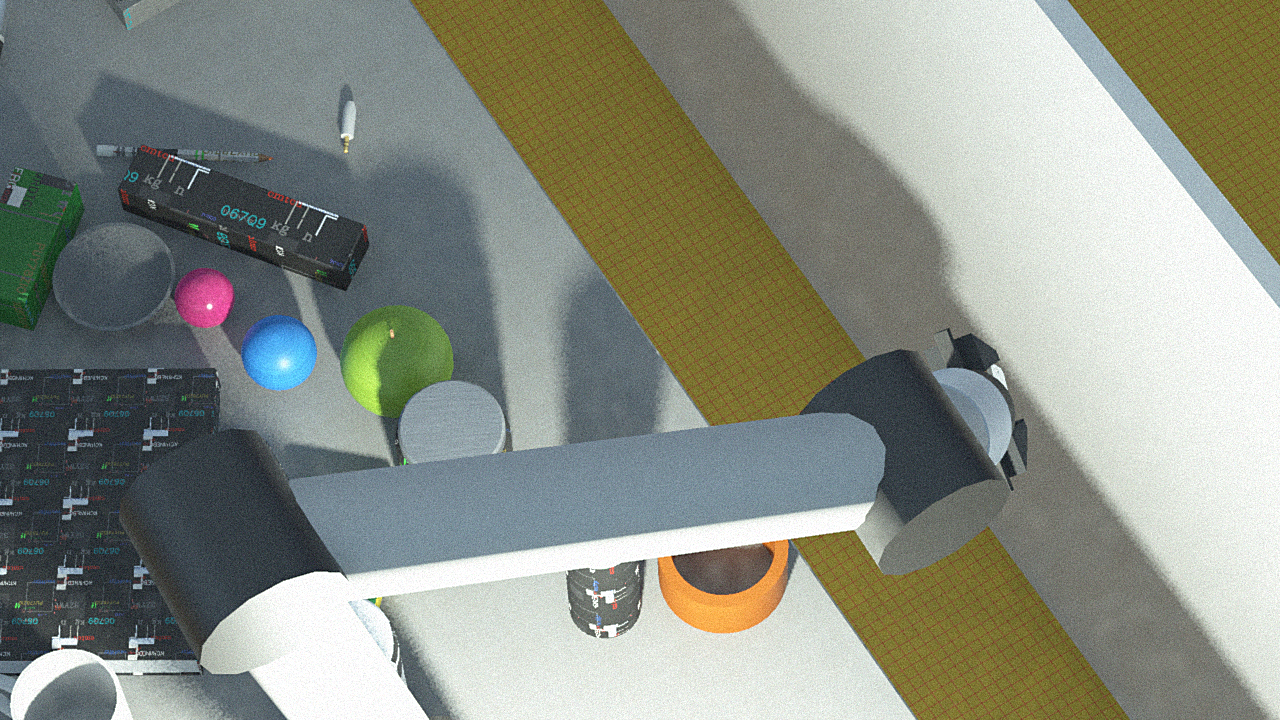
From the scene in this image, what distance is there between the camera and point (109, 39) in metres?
3.096

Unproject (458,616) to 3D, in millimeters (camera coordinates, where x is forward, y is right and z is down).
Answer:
(2863, -133, 188)

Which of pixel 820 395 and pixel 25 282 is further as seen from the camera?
pixel 25 282

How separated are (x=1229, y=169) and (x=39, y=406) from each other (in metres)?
1.319

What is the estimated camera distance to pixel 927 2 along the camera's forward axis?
9.903 ft

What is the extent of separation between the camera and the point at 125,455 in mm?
2896

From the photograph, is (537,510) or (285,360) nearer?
(537,510)

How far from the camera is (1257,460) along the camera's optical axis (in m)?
2.882

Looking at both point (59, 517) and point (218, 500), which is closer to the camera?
point (218, 500)

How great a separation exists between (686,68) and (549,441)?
850 millimetres

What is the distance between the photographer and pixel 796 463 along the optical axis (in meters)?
2.313

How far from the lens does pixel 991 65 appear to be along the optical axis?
9.720 ft

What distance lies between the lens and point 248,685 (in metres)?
2.842

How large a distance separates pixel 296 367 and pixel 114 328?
0.485 ft

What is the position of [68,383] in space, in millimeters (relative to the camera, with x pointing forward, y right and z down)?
(2925, -428, 18)

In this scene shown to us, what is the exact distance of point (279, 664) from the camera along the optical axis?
226.3 cm

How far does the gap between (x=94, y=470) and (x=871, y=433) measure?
2.533 feet
